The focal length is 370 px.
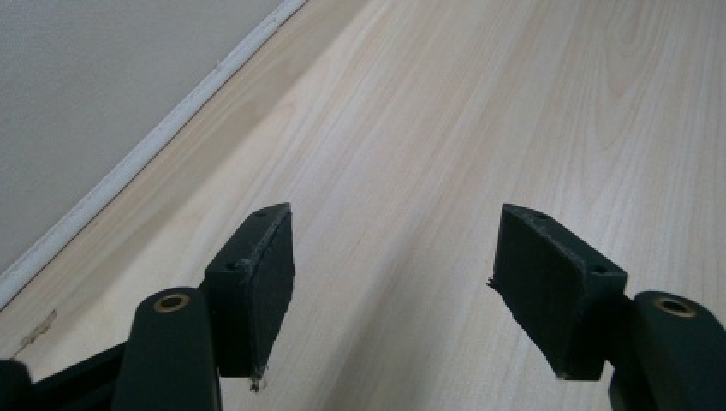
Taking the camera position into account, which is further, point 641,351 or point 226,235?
point 226,235

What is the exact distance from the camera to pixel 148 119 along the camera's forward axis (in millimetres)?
188

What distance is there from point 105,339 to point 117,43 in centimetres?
12.7

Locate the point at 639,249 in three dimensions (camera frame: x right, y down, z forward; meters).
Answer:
(0.134, 0.021, 0.178)

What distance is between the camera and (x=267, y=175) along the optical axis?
0.194 meters

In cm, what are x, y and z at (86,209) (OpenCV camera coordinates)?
(-13.2, 0.2, 17.6)

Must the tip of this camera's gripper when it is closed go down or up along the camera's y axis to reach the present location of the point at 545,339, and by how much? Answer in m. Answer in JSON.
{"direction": "down", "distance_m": 0.022}

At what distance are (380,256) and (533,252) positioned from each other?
9.5 cm

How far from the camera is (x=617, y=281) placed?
2.71 inches

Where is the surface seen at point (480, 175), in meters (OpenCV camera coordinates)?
(0.062, -0.016, 0.196)

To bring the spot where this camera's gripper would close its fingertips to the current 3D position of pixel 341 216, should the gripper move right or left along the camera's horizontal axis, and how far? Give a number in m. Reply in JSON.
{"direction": "left", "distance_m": 0.020}

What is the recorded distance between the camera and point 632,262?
0.175m

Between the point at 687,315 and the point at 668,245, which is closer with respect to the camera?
the point at 687,315

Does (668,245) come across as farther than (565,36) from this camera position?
No

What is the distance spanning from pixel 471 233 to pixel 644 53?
181 mm

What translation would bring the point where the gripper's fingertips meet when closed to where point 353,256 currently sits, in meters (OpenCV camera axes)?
(-0.014, 0.016, 0.062)

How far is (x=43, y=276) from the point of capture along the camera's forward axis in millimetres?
168

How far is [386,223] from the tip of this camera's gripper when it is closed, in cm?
7.0

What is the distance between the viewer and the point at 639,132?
0.210m

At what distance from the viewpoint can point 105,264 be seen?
17.1 centimetres

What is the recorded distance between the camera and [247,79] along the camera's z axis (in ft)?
0.734

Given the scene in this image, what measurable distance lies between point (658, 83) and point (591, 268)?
0.747ft

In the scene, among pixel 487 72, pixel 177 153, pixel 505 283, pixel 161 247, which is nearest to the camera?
pixel 505 283

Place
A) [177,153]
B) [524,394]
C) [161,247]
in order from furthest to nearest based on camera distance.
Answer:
[177,153]
[161,247]
[524,394]

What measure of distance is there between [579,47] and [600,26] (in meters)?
0.028

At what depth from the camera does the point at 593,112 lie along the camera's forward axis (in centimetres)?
21.7

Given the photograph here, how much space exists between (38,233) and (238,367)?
0.512 feet
